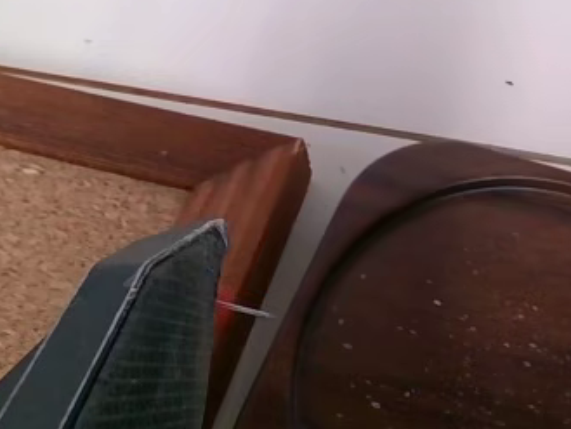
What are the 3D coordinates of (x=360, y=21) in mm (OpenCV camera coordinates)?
(21, -54, 191)

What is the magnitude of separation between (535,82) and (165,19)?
0.105 meters

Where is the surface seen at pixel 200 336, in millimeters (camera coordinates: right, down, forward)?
(-11, 16, 92)

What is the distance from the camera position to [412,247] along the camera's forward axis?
14.4cm

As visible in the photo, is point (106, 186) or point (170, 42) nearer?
point (106, 186)

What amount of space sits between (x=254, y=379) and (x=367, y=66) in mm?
89

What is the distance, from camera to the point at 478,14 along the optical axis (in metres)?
0.188

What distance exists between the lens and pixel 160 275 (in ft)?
0.264

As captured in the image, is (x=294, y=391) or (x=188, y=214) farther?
(x=188, y=214)

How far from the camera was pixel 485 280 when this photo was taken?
0.456 ft

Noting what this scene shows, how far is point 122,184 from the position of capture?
16.2cm

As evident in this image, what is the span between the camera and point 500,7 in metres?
0.188

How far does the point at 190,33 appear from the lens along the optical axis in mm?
195

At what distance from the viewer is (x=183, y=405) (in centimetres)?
8.4

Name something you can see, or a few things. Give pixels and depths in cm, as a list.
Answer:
- dark brown tray (521, 311): 13.5 cm

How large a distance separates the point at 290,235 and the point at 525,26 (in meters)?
0.091

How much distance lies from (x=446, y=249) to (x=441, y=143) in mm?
28

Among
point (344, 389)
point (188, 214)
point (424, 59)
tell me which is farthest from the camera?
point (424, 59)
